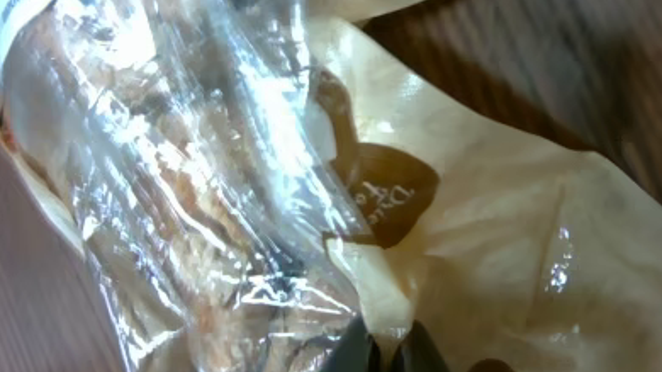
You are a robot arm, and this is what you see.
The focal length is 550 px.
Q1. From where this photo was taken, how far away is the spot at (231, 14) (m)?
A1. Measured from the camera, the spot at (231, 14) is 0.118m away.

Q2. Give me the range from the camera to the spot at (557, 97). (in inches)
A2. From where the picture was taken, the spot at (557, 97) is about 4.2in away.

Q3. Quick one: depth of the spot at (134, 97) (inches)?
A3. Looking through the camera, the spot at (134, 97) is about 5.1in away.

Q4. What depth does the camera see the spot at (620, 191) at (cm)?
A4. From the viewpoint of this photo, the spot at (620, 191) is 10.0cm away.

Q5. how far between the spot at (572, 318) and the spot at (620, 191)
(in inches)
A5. Measured in 3D, the distance from the spot at (572, 318) to the spot at (620, 191) is 1.0in.

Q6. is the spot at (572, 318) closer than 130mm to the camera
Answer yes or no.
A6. Yes.

